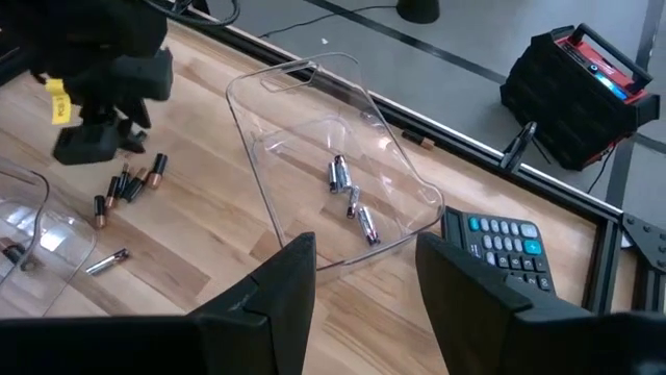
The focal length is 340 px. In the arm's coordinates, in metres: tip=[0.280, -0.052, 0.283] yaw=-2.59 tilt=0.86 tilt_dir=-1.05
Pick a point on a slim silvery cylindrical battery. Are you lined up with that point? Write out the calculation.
Slim silvery cylindrical battery: at (340, 163)
Going straight down, the gripper lands at: (337, 335)
Gap right in the picture ~ 0.004 m
Gap up in the picture ~ 0.222 m
Picture right, in the arm's axes = (cos(yaw), sin(yaw)) = (cos(-2.59), sin(-2.59)) = (-0.852, -0.524)
Picture up, in the arm's axes = (-sin(yaw), cos(yaw)) = (0.524, -0.852)
Move = gap right * picture right + gap up * picture up = 0.004 * (-0.852, -0.524) + 0.222 * (0.524, -0.852) = (0.113, -0.191) m
Goal = tip + move = (0.280, -0.052) + (0.113, -0.191) = (0.393, -0.243) m
Distance to move = sqrt(0.113**2 + (-0.191)**2) = 0.222 m
Lined up (within 0.02 m)? 0.222 >= 0.02, so no
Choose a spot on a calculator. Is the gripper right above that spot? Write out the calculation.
Calculator: at (501, 240)
Going straight down, the gripper lands at: (337, 335)
Gap right in the picture ~ 0.201 m
Gap up in the picture ~ 0.108 m
Picture right, in the arm's axes = (cos(yaw), sin(yaw)) = (cos(-2.59), sin(-2.59)) = (-0.852, -0.524)
Picture up, in the arm's axes = (-sin(yaw), cos(yaw)) = (0.524, -0.852)
Move = gap right * picture right + gap up * picture up = 0.201 * (-0.852, -0.524) + 0.108 * (0.524, -0.852) = (-0.115, -0.197) m
Goal = tip + move = (0.280, -0.052) + (-0.115, -0.197) = (0.165, -0.249) m
Distance to move = sqrt((-0.115)**2 + (-0.197)**2) = 0.228 m
Lined up (within 0.02 m)? 0.228 >= 0.02, so no
